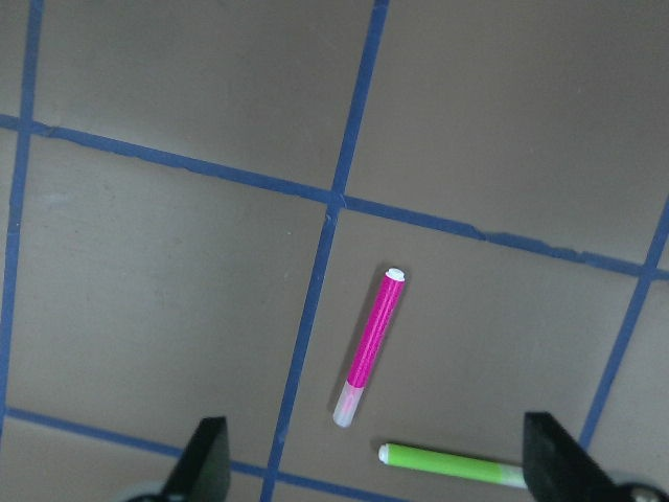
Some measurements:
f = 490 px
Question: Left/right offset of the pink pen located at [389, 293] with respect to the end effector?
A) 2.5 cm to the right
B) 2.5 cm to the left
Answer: A) 2.5 cm to the right

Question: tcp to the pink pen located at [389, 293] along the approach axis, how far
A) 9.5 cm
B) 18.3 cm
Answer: B) 18.3 cm

